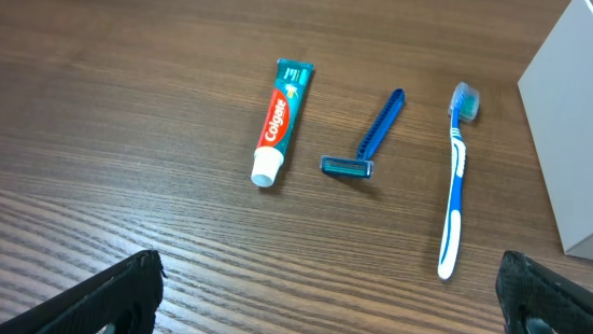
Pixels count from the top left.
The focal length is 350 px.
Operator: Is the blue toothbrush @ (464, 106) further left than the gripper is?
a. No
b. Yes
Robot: a.
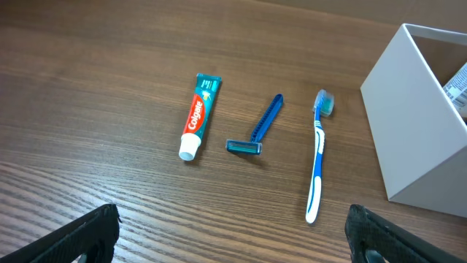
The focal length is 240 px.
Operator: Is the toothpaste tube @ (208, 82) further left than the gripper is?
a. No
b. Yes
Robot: b.
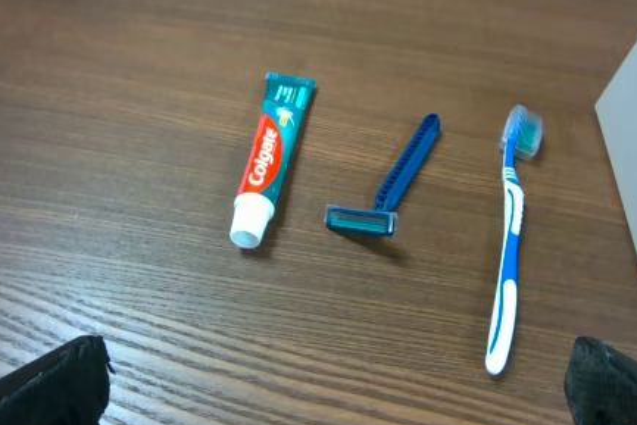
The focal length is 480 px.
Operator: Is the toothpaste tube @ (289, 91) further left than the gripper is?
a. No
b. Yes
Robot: b.
